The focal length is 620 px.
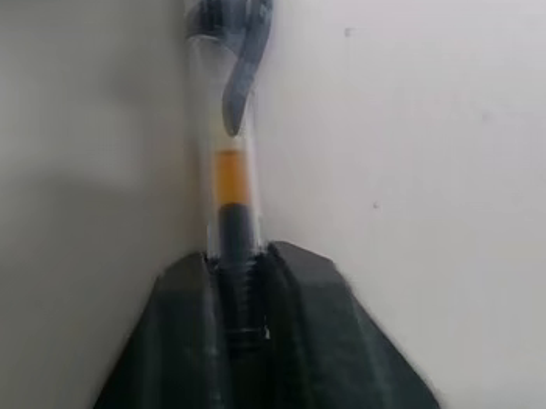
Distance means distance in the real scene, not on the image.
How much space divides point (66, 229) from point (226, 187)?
0.03 metres

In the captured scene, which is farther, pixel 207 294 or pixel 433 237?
pixel 433 237

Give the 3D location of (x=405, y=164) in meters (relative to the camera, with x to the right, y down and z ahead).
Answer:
(0.024, -0.007, 0.117)

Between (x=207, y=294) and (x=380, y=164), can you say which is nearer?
(x=207, y=294)

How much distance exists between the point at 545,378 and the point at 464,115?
0.05 metres

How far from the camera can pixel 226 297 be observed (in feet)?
0.30

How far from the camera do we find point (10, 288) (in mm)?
94

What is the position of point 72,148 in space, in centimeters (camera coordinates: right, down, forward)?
(-3.5, -1.0, 10.3)

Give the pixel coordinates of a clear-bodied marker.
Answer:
(227, 112)

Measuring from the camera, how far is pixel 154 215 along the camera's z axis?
0.10 metres

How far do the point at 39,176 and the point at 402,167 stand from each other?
65 mm

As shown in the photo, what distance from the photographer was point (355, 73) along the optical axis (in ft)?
0.40

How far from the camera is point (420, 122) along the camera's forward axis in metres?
0.12

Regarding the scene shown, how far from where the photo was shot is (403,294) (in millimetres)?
109

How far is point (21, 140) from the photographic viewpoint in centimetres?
10.2

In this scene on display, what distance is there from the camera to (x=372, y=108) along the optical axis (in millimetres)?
119

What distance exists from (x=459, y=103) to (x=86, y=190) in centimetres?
7.3

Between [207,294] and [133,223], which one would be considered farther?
[133,223]
